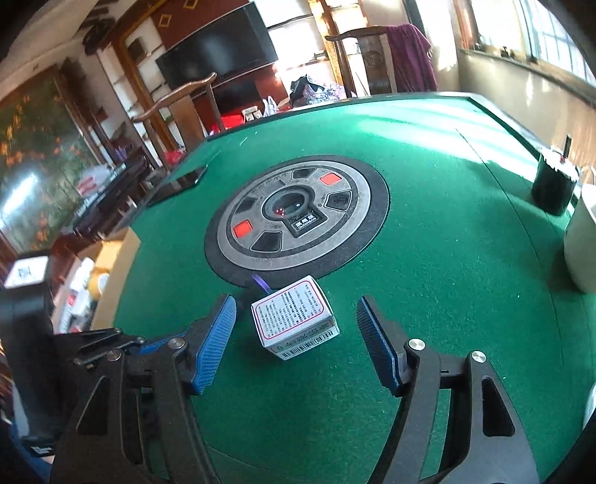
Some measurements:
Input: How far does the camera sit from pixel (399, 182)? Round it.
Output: 23 cm
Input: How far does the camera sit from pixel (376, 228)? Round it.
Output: 20 cm
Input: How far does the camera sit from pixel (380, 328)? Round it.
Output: 9 cm
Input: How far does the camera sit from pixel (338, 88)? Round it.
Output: 150 cm
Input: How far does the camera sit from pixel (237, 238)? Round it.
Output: 25 cm
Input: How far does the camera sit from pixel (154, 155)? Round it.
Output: 242 cm
